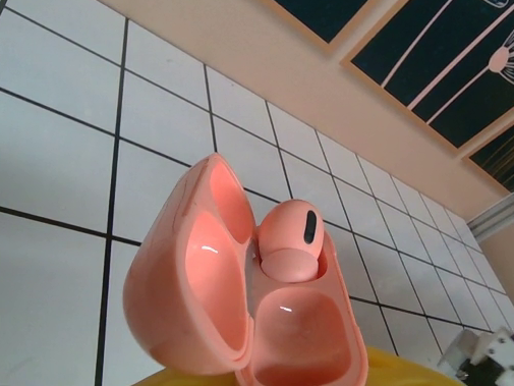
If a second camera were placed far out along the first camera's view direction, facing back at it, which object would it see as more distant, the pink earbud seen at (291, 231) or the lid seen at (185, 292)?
The lid.
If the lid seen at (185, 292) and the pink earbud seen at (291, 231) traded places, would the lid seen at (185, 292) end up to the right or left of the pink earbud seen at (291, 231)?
Right.
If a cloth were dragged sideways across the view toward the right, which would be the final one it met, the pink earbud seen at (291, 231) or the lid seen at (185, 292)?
The pink earbud.
